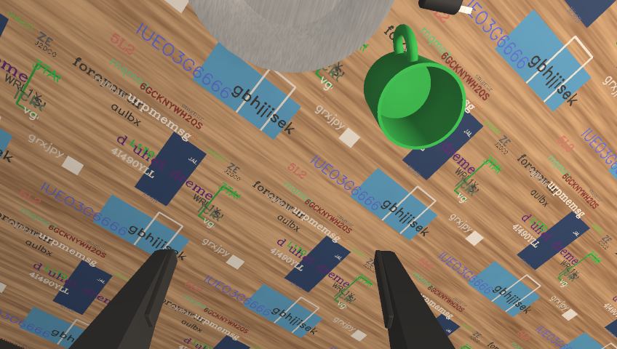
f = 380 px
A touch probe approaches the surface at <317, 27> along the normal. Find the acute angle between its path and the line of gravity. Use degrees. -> 19°
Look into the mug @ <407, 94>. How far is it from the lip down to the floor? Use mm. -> 86 millimetres
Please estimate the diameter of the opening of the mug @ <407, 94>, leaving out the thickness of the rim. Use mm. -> 79 millimetres
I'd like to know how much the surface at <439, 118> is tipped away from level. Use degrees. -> 89°
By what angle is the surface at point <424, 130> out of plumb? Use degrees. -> 1°
